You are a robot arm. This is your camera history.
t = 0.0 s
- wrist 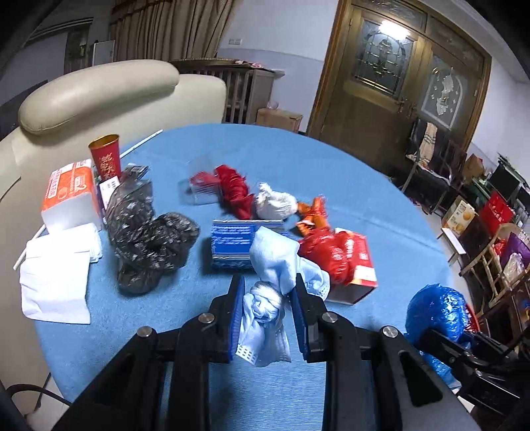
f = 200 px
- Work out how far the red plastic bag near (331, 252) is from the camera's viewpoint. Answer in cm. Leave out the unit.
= 17.7
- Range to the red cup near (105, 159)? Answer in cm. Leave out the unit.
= 28.9
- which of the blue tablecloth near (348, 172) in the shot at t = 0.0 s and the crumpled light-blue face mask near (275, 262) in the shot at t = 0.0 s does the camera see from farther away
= blue tablecloth
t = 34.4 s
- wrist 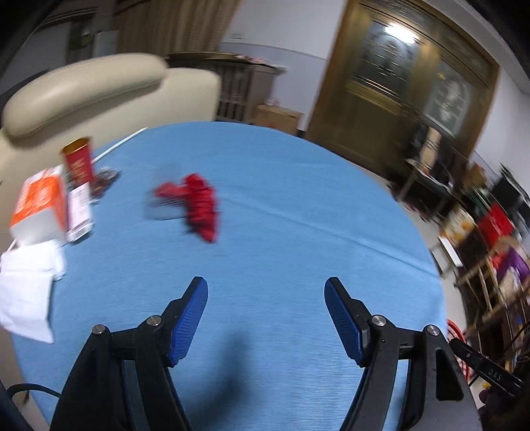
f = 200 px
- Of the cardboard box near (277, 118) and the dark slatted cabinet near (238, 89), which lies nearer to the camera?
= dark slatted cabinet
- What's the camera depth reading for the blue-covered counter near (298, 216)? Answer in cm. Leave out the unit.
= 33.6
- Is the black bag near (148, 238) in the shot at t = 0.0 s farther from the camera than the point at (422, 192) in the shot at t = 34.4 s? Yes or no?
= no
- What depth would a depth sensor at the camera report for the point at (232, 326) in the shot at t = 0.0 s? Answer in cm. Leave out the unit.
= 7.7
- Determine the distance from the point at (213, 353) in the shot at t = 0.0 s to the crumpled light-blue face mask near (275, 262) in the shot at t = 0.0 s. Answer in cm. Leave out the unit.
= 6.2
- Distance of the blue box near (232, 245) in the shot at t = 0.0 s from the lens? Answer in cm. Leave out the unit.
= 21.4
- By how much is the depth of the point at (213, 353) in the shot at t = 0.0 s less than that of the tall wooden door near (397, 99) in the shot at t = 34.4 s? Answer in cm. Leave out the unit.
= 160.6
